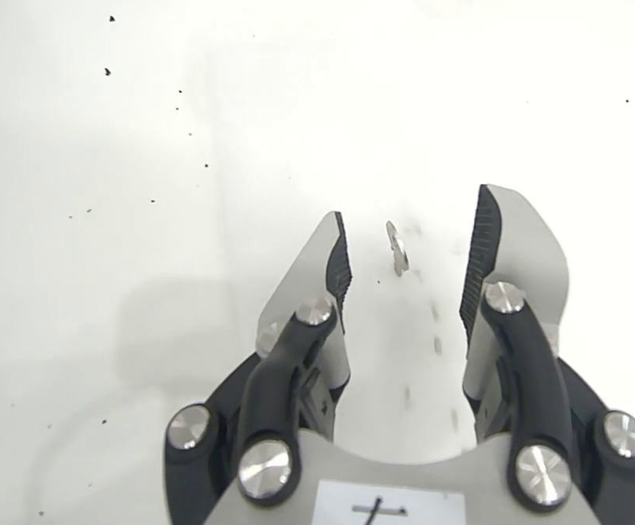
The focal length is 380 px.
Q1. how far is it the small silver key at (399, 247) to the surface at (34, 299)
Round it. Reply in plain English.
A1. The small silver key at (399, 247) and the surface at (34, 299) sit about 0.14 meters from each other.

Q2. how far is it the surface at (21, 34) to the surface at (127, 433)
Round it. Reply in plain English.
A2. The surface at (21, 34) and the surface at (127, 433) sit about 0.17 meters from each other.

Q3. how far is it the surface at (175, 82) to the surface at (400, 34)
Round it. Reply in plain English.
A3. The surface at (175, 82) and the surface at (400, 34) sit about 0.11 meters from each other.

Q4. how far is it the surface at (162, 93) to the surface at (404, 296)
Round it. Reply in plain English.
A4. The surface at (162, 93) and the surface at (404, 296) sit about 0.14 meters from each other.

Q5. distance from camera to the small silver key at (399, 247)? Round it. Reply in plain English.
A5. From the viewpoint of this photo, the small silver key at (399, 247) is 0.16 meters away.

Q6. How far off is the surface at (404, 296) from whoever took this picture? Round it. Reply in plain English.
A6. The camera sees the surface at (404, 296) at a depth of 0.16 meters.

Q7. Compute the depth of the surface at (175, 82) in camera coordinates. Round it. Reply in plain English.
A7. The camera is separated from the surface at (175, 82) by 0.17 meters.

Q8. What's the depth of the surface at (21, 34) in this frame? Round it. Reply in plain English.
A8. The estimated depth of the surface at (21, 34) from the camera is 0.17 meters.

